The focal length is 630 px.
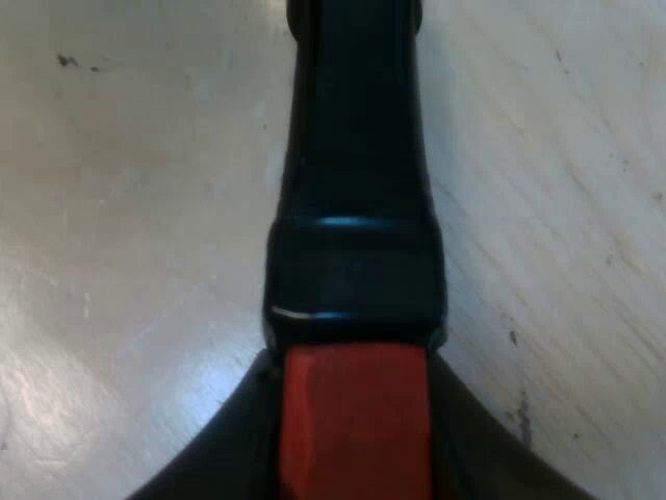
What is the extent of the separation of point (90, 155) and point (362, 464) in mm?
91

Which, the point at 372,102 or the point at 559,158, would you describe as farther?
the point at 559,158

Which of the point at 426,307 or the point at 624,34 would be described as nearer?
the point at 426,307

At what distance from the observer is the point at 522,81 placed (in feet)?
0.486

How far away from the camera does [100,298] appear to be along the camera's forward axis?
0.129m

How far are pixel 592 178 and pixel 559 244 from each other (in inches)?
0.70

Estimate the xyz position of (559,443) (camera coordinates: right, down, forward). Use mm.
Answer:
(44, 37, 128)

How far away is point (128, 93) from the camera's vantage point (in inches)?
5.51

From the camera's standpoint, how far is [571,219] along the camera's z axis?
141mm

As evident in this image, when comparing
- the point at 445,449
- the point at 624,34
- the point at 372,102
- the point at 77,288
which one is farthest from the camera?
the point at 624,34

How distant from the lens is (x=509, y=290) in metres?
0.136

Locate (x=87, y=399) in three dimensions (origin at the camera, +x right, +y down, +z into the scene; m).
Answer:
(-0.049, 0.027, 0.124)

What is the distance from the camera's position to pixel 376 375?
8.8 cm

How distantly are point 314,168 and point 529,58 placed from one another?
0.251 ft

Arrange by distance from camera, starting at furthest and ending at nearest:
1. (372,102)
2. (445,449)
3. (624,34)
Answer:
(624,34) > (372,102) > (445,449)

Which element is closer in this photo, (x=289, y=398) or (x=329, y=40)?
(x=289, y=398)

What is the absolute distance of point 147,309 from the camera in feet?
0.422

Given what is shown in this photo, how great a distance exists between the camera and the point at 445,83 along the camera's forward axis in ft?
0.481

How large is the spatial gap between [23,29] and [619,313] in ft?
0.472

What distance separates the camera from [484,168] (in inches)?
5.59

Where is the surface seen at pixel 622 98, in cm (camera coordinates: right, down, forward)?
(6.5, -3.8, 14.9)

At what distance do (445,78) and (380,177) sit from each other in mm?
58
